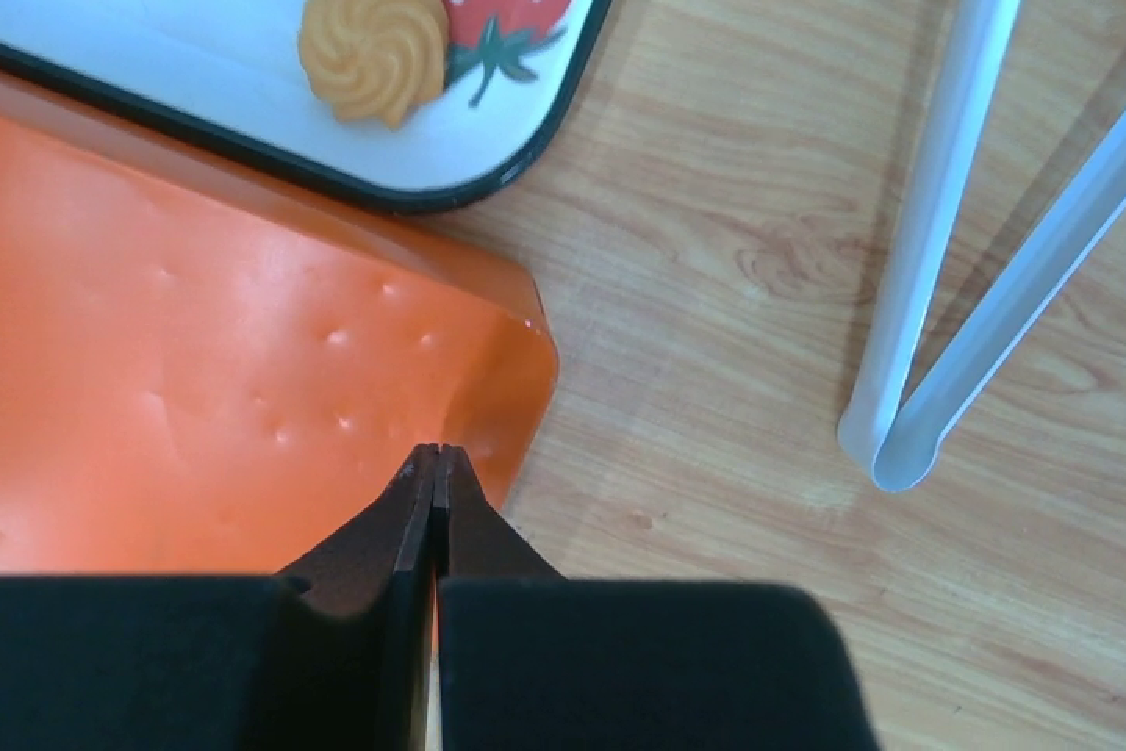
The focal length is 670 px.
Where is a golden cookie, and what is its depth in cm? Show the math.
Pixel: (369, 39)
Edge pixels: (302, 64), (444, 64)
Span in the image = 444 − 302 = 142 px
Real span ≈ 4.0 cm
Distance = focal length × real span / span in the image = 670 × 4.0 / 142 = 18.9 cm
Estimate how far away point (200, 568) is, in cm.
17.9
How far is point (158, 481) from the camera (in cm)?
17.0
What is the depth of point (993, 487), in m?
0.234
